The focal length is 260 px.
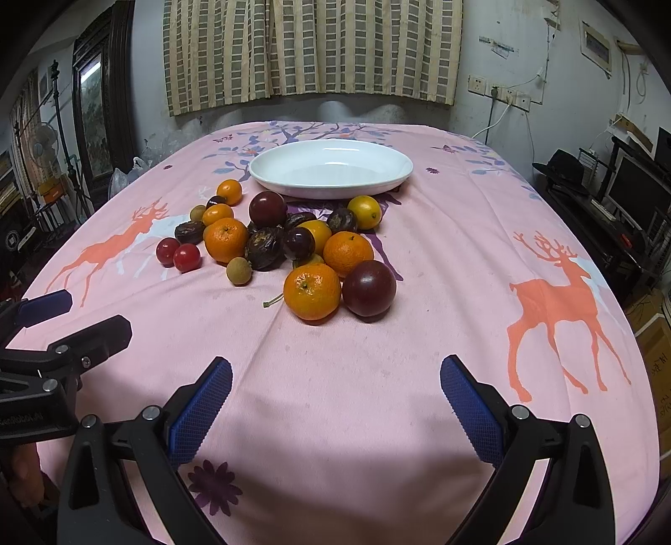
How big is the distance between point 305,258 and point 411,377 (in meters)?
0.122

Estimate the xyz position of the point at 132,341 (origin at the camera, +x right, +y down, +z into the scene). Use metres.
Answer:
(-0.180, 0.049, 0.170)

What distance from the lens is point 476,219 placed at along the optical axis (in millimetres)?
298

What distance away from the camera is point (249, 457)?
12.1 centimetres

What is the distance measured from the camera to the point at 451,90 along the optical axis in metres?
0.746

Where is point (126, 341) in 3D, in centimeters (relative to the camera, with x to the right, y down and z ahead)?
(-11.3, 3.0, 10.2)

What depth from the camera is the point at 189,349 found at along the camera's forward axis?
17.1cm

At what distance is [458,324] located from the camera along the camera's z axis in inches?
7.39

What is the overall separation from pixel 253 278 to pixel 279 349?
81 millimetres

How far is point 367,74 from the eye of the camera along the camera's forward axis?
2.656 feet

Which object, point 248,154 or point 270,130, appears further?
point 270,130

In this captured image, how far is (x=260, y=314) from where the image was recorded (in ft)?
0.647

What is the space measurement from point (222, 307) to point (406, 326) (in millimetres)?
149

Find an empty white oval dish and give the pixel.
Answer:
(389,176)

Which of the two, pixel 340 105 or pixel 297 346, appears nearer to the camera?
pixel 297 346

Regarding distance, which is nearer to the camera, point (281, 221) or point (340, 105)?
point (281, 221)

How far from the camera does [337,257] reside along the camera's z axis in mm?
213

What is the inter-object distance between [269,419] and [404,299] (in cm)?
13.8
